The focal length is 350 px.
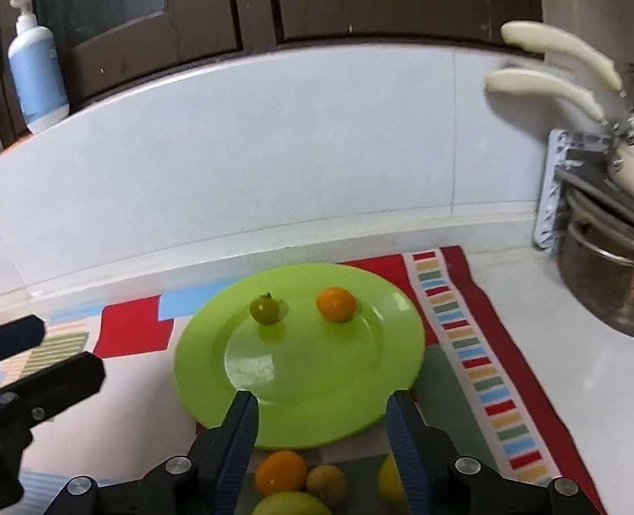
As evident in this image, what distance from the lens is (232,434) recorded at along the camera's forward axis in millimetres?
88

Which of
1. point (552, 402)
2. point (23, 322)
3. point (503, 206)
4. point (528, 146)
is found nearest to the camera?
point (23, 322)

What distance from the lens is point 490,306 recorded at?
320 mm

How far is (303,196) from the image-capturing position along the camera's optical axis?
1.234ft

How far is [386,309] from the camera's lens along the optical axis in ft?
1.045

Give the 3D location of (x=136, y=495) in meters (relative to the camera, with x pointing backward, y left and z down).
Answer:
(-0.060, 0.044, 0.055)

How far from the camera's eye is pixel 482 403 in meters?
0.231

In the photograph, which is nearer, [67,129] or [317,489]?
[317,489]

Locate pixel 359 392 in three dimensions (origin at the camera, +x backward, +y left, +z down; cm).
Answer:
(-24.7, -3.2, 10.1)

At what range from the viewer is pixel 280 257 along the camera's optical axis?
391 millimetres

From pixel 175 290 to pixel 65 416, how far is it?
0.196m

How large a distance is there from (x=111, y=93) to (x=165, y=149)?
0.129m

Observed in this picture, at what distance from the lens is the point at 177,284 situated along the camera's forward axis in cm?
39.0

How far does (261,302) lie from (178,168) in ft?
0.551

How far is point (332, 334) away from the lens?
31.2 cm

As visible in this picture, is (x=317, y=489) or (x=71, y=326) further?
(x=71, y=326)

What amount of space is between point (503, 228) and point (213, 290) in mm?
365

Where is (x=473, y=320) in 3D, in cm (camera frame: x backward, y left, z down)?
(-31.1, -15.2, 5.8)

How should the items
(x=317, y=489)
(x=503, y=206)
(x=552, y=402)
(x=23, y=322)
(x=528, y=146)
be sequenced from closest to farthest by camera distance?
1. (x=23, y=322)
2. (x=317, y=489)
3. (x=552, y=402)
4. (x=528, y=146)
5. (x=503, y=206)

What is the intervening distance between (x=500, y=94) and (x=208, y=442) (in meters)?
0.419

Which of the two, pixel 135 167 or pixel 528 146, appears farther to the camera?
pixel 528 146

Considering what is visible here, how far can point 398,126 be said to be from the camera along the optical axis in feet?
1.133

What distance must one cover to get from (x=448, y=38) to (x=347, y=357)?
0.394 metres
